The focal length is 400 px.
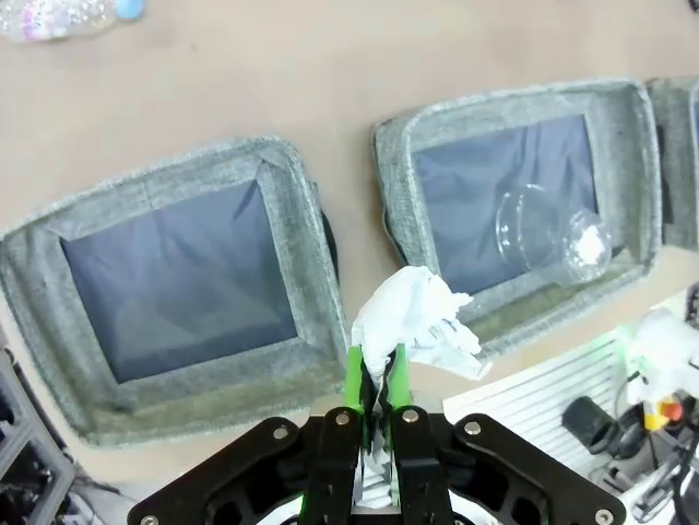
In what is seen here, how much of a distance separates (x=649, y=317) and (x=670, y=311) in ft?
0.220

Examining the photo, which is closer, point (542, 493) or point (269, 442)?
point (542, 493)

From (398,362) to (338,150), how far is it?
10.04 inches

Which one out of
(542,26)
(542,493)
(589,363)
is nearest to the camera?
(542,493)

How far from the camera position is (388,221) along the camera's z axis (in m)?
0.336

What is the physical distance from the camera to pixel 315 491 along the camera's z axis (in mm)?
81

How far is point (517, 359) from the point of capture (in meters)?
0.437

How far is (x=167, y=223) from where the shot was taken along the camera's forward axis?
0.330 meters

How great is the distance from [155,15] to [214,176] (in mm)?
171

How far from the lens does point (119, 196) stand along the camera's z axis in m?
0.308

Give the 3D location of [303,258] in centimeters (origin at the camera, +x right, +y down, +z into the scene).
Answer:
(-4.4, -0.8, 35.5)

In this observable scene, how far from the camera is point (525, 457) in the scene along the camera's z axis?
0.290 ft

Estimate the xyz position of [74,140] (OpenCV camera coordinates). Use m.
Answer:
(-0.262, -0.120, 0.297)

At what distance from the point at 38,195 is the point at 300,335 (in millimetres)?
304

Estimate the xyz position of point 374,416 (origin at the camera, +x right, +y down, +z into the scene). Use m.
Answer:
(0.007, 0.049, 0.126)

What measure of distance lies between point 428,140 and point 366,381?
0.271m

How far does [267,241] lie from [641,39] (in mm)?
539

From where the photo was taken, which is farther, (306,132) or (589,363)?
(589,363)

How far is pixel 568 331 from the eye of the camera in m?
0.440

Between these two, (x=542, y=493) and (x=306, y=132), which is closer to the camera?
(x=542, y=493)

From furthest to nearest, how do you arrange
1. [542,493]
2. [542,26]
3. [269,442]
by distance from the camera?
[542,26], [269,442], [542,493]

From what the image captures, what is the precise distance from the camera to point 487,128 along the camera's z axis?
35.1 cm

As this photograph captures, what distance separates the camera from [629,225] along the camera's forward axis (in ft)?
1.256
